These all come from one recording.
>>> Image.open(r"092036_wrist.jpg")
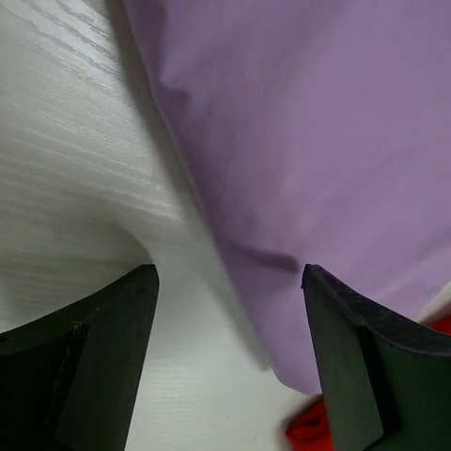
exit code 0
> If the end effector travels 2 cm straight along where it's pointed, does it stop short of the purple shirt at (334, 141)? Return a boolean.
True
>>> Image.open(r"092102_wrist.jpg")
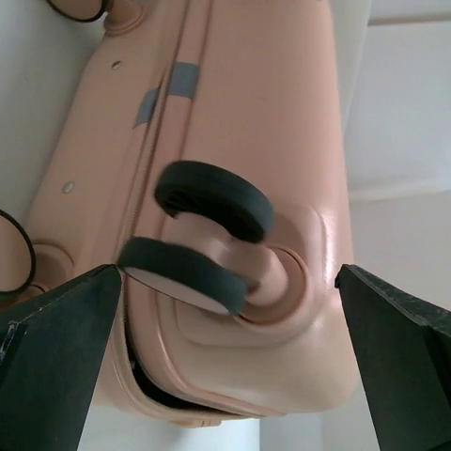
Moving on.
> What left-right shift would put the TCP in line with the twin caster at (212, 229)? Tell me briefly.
0.8 cm left, roughly.
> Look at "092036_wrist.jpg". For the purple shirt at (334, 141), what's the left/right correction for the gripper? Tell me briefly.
Something like 4.2 cm right.
